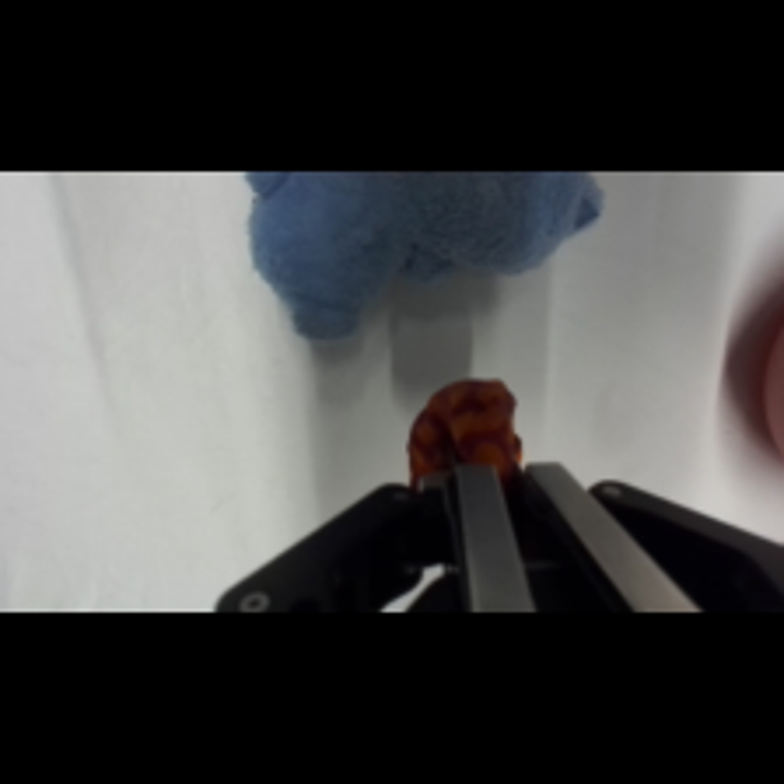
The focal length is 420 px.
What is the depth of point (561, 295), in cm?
23.6
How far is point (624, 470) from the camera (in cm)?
26.4
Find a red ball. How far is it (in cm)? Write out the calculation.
Location: (467, 428)
Edge pixels: (412, 437), (513, 425)
Apparent span = √((513 - 412)² + (437 - 425)²) = 102 px
Real span ≈ 3.4 cm
Depth = focal length · real span / apparent span = 420 · 3.4 / 102 = 14.0 cm
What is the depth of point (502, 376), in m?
0.248
